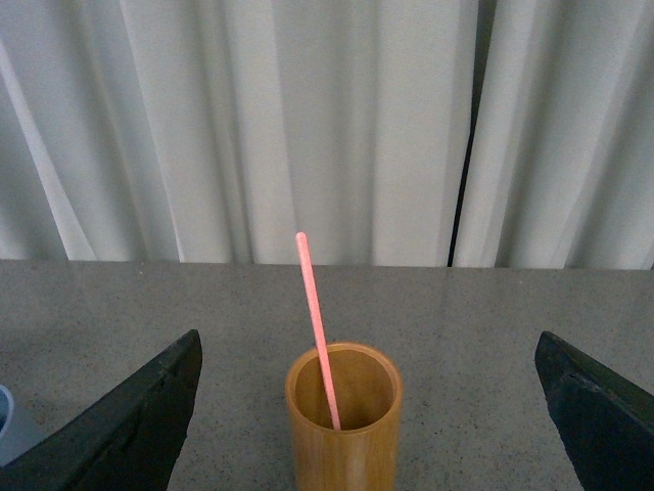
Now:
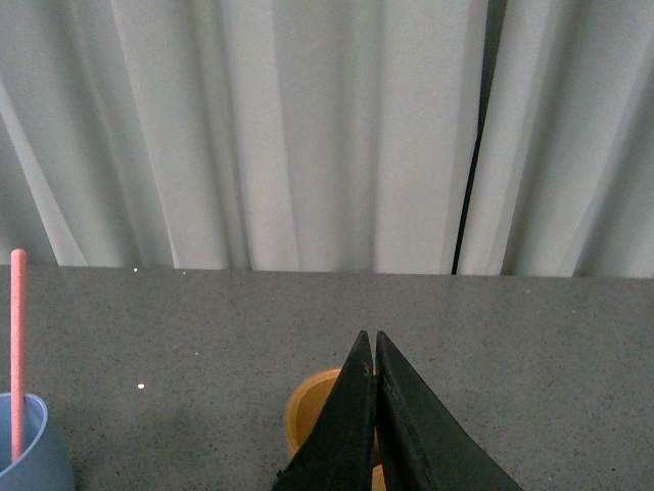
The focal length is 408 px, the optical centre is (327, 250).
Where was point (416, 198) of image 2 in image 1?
[412, 193]
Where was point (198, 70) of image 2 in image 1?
[204, 70]
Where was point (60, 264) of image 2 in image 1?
[70, 258]
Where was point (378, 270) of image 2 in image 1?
[376, 263]
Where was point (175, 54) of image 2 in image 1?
[182, 56]
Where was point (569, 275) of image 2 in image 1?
[561, 267]
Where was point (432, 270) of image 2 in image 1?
[429, 262]
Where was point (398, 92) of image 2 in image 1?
[393, 91]
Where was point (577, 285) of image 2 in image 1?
[568, 277]
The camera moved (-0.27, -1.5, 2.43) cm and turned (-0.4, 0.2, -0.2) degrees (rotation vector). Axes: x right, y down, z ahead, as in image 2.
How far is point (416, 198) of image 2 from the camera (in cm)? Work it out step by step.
In image 1: (412, 193)
Lens distortion: small
Corrected for the turn = (412, 193) rotated by (0.4, -0.2, 0.2) degrees = (411, 190)
Parallax in y = 190 − 198 = -8 px, too small to triangulate
Depth ≈ 56.8 cm
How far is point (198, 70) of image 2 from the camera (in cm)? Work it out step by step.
In image 1: (204, 70)
Lens distortion: small
Corrected for the turn = (204, 70) rotated by (0.4, -0.2, 0.2) degrees = (203, 66)
Parallax in x = 203 − 198 = 5 px, too small to triangulate
Depth ≈ 50.7 cm
